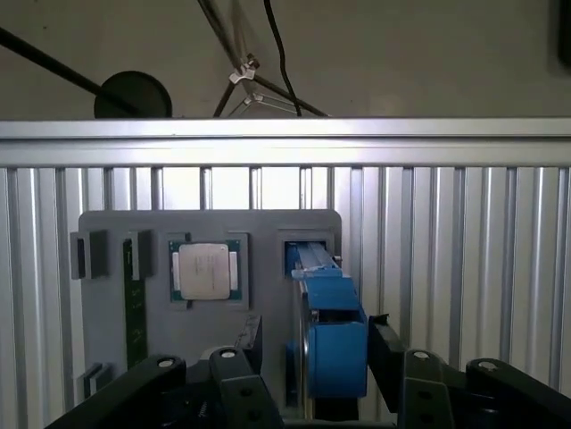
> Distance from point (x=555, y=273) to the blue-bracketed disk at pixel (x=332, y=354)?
Roughly 253 millimetres
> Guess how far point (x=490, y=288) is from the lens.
Roughly 280 millimetres
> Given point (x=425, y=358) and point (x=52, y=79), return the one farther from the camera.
Point (x=52, y=79)
